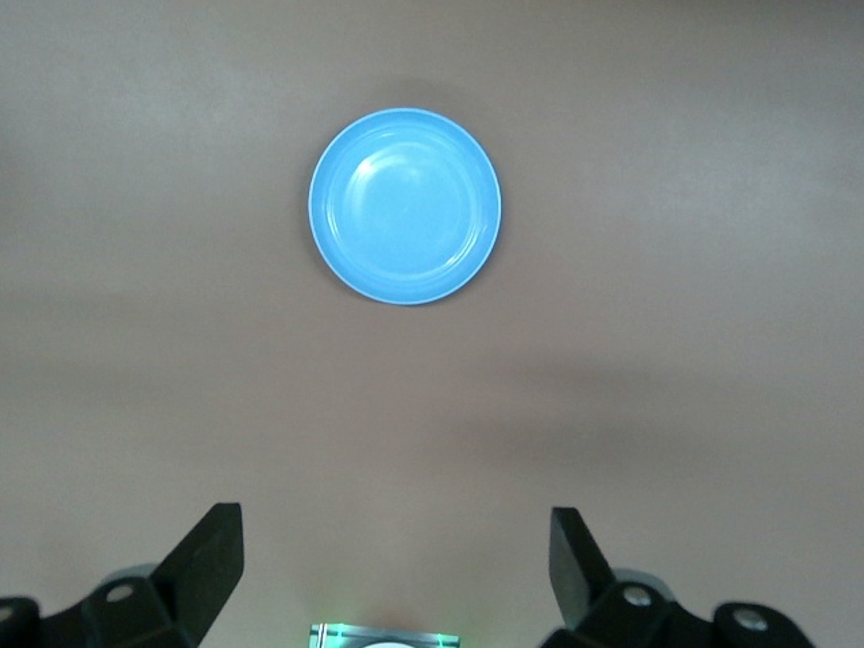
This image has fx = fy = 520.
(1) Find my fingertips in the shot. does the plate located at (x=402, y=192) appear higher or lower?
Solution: higher
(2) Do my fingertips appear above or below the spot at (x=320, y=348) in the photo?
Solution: below
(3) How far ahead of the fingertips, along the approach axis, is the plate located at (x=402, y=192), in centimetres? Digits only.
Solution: 41.1
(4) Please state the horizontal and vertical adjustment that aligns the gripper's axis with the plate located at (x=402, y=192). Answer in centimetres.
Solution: left 2.0 / up 15.5
